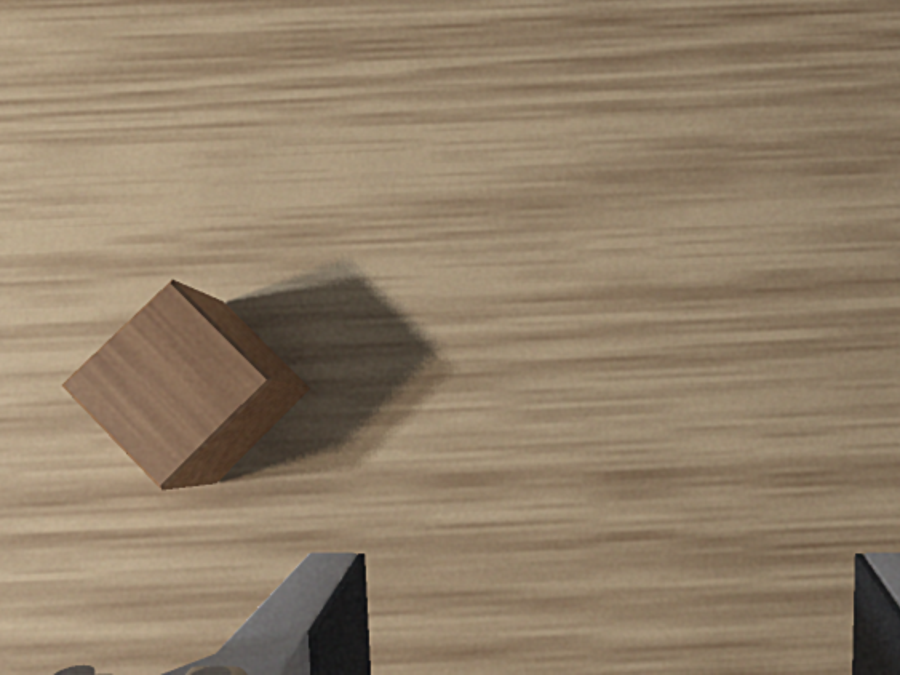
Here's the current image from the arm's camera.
> How far to the left or right of where the gripper is pointing is the block? No need to be exact.
6 inches to the left, more or less.
> Given the gripper's current pointing direction, how far ahead of the fingertips is the block? No need to be exact.
Around 6 inches to go.
> 4 inches forward along the gripper axis — would that still leave it short of pixel (19,597)?
yep
